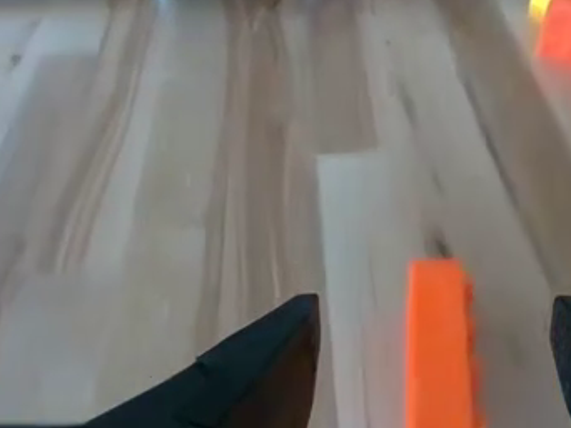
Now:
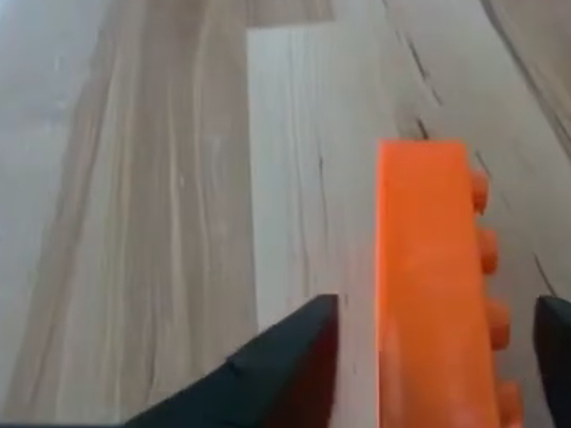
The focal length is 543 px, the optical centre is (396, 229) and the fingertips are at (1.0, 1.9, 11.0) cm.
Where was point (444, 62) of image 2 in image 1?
[456, 186]
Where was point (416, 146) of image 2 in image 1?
[435, 269]
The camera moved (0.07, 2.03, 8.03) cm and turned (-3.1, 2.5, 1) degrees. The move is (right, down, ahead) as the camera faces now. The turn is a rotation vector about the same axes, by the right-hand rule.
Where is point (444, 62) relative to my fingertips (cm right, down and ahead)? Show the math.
In image 1: (456, 186)
Lens distortion: small
With the camera's turn undone = (456, 186) rotated by (3.1, -2.5, -1) degrees = (431, 156)
Disparity in y = 156 - 62 = 94 px
Pixels from centre = 156 - 229 = -73 px
Depth = (focal length * move down - pixels from centre * move ahead) / disparity = (543 * 2.03 - (-73) * 8.03) / 94 = (1102.29 - (-586.19)) / 94 = 1688.48 / 94 = 18.0 cm
Right of the camera = (x - centre x) * depth / focal length = (444 - 396) * 18.0 / 543 = 1.6 cm
Down from the camera = (y - centre y) * depth / focal length = (62 - 229) * 18.0 / 543 = -5.5 cm
From the fingertips = (right, down, depth) - fingertips = (1.6, -5.5, 18.0) - (1.0, 1.9, 11.0) = (0.6, -7.4, 7.0) cm
Between the fingers? no
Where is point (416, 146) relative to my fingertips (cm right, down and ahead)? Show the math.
In image 1: (435, 269)
Lens distortion: small
With the camera's turn undone = (435, 269) rotated by (3.1, -2.5, -1) degrees = (412, 239)
Disparity in y = 239 - 146 = 93 px
Pixels from centre = 239 - 229 = 10 px
Depth = (focal length * move down - pixels from centre * move ahead) / disparity = (543 * 2.03 - 10 * 8.03) / 93 = (1102.29 - 80.3) / 93 = 1021.99 / 93 = 11.0 cm
Right of the camera = (x - centre x) * depth / focal length = (416 - 396) * 11.0 / 543 = 0.4 cm
Down from the camera = (y - centre y) * depth / focal length = (146 - 229) * 11.0 / 543 = -1.7 cm
From the fingertips = (right, down, depth) - fingertips = (0.4, -1.7, 11.0) - (1.0, 1.9, 11.0) = (-0.6, -3.6, 0.0) cm
Between the fingers? no
